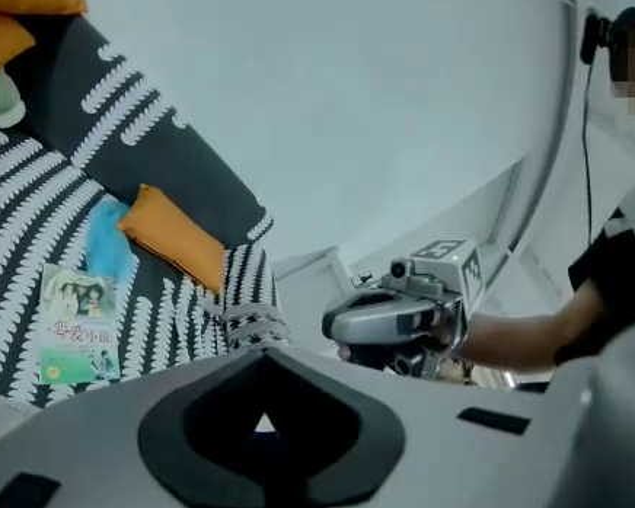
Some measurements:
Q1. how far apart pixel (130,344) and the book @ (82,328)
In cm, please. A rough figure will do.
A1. Around 11 cm.

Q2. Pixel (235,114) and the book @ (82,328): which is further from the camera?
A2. Pixel (235,114).

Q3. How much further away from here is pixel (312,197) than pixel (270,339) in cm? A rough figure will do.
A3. Around 30 cm.

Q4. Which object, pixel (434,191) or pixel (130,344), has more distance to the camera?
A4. Pixel (434,191).

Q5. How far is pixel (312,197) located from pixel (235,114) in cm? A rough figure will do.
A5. Around 44 cm.

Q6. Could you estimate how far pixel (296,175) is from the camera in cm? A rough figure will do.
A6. Around 79 cm.

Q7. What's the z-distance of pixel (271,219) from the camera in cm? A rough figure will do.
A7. Around 83 cm.

